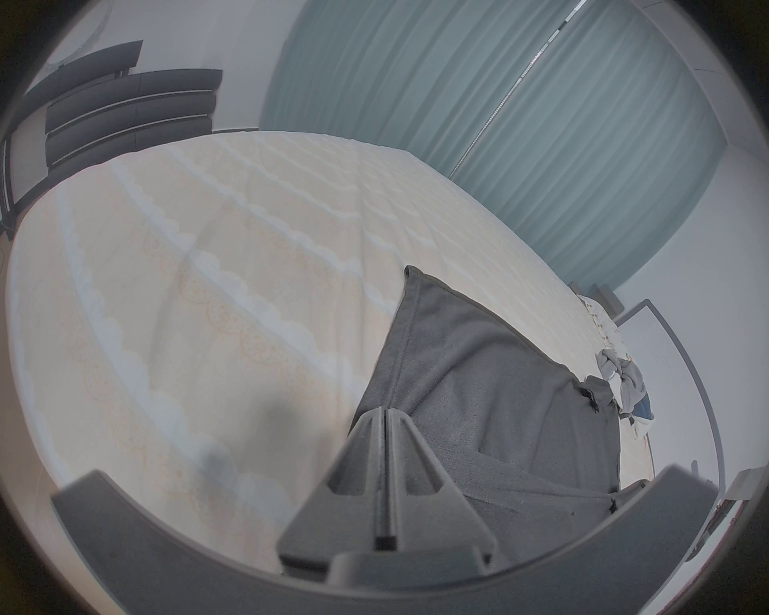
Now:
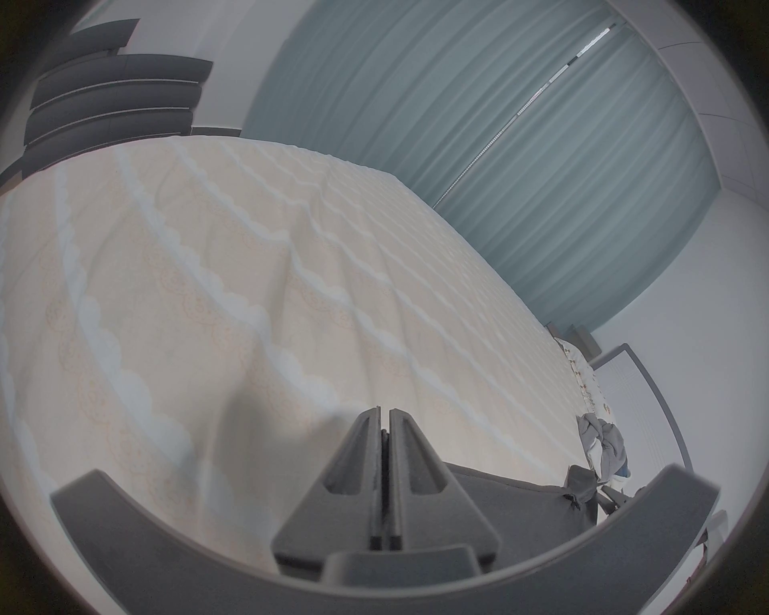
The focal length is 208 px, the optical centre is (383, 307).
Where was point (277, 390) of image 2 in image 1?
[372, 246]
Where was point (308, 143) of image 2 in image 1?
[324, 131]
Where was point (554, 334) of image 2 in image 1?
[577, 292]
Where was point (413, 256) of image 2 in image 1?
[434, 208]
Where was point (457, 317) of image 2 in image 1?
[471, 246]
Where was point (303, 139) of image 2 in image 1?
[319, 127]
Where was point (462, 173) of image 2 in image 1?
[472, 144]
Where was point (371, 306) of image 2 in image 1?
[411, 226]
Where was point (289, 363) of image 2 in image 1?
[375, 238]
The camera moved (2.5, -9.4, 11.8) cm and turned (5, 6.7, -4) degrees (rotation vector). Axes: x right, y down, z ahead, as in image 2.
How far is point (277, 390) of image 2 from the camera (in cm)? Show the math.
In image 1: (372, 246)
Lens distortion: too large to triangulate
Depth ≈ 10.3 cm
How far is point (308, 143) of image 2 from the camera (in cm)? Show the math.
In image 1: (324, 131)
Lens distortion: too large to triangulate
Depth ≈ 121.3 cm
